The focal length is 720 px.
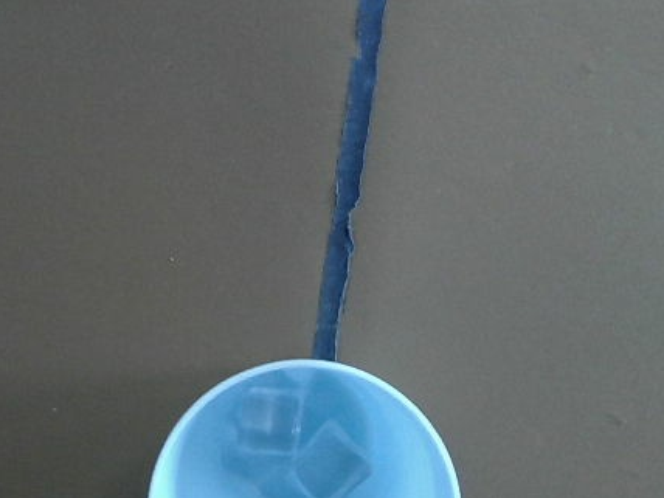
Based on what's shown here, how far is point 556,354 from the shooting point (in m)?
0.264

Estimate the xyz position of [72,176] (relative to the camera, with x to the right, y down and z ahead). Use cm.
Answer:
(-9.4, -2.7, 25.4)

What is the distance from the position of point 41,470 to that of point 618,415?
0.210m

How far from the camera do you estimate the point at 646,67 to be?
269 millimetres

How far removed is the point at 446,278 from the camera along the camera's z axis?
0.262m

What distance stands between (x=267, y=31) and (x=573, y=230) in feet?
0.428

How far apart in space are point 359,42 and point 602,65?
0.286ft

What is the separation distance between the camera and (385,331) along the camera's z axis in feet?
0.854

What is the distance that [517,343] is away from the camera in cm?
26.4

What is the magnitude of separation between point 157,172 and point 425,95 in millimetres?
100

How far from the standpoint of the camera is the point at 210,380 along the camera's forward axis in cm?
25.5

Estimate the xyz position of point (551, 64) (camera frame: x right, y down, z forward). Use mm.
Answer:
(78, -66, 267)

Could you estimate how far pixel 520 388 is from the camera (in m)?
0.263

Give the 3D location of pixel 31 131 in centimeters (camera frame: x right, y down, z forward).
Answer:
(-10.8, -4.3, 25.3)

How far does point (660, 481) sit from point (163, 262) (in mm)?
196

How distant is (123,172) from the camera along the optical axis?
10.05 inches

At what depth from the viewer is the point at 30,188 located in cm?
25.3

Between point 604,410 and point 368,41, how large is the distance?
157 millimetres
